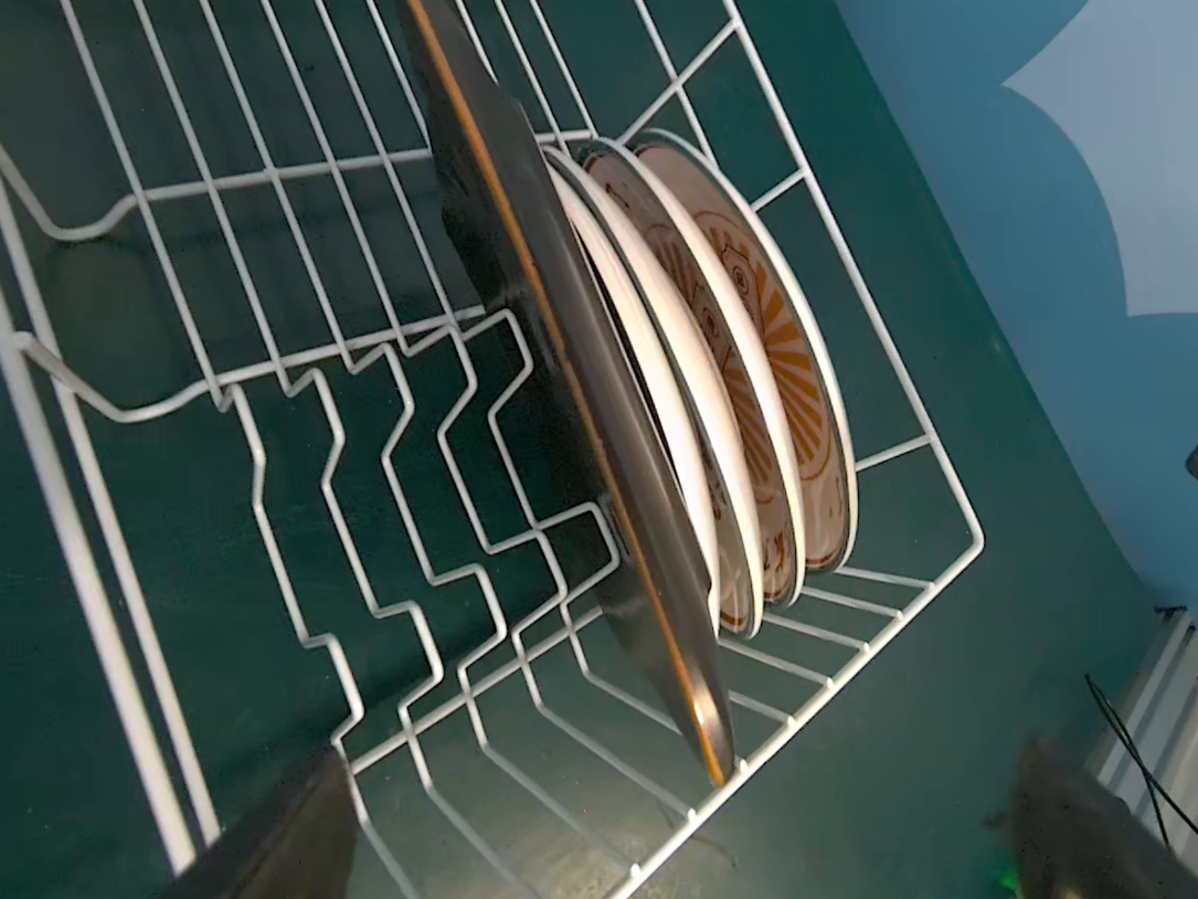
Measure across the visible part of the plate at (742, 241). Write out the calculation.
True size ≈ 14.7 cm
Edge pixels: (687, 143), (853, 542)
Size in the image = √((853 − 687)² + (542 − 143)²) = 432 px
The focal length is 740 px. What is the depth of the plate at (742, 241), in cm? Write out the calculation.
Distance = focal length × true size / size in the image = 740 × 14.7 / 432 = 25.2 cm
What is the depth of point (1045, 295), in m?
0.67
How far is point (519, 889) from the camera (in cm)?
30.1
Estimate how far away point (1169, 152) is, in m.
0.57
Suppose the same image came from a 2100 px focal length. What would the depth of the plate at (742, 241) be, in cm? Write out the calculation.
Distance = focal length × true size / size in the image = 2100 × 14.7 / 432 = 71.5 cm
